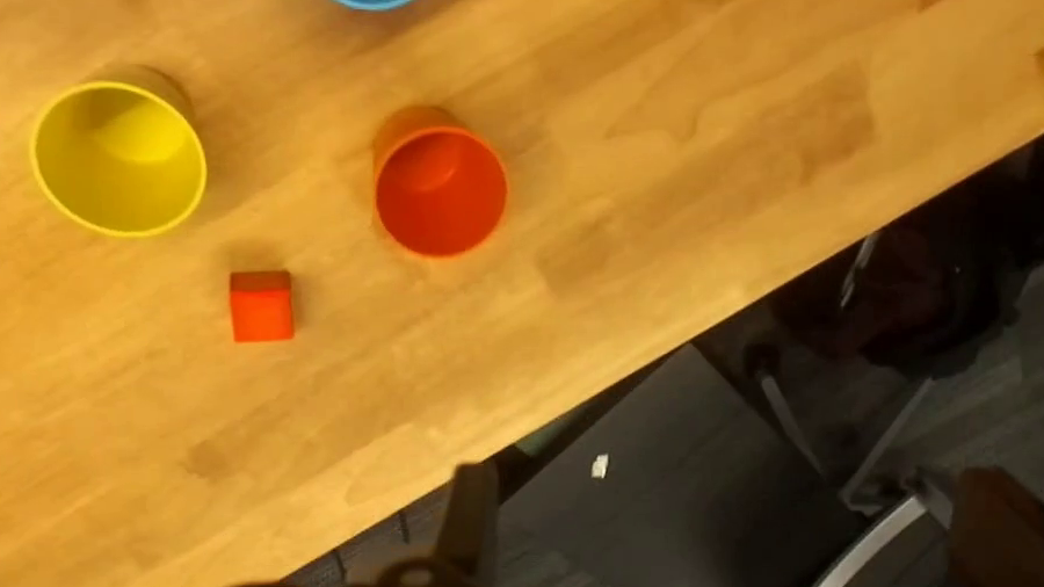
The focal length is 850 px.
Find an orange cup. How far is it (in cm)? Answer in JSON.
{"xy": [442, 196], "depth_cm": 54.7}
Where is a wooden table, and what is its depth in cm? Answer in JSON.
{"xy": [616, 349], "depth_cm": 67.1}
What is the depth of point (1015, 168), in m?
1.26
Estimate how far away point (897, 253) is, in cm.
126.8
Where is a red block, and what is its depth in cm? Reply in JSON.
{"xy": [262, 310], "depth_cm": 53.9}
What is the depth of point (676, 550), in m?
1.20
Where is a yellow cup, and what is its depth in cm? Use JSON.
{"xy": [118, 164], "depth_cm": 49.1}
